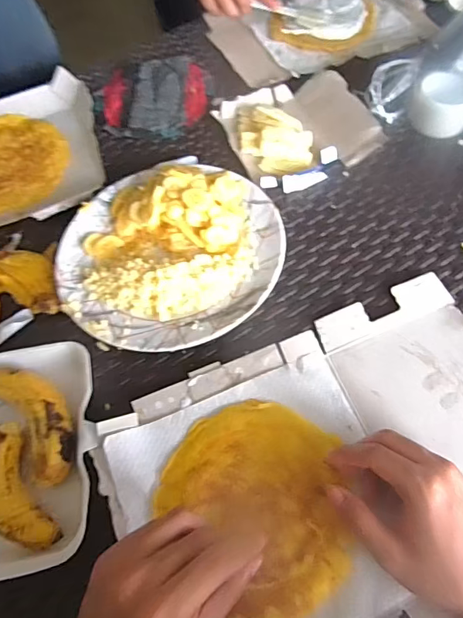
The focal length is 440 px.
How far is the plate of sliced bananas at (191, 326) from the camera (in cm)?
44.2
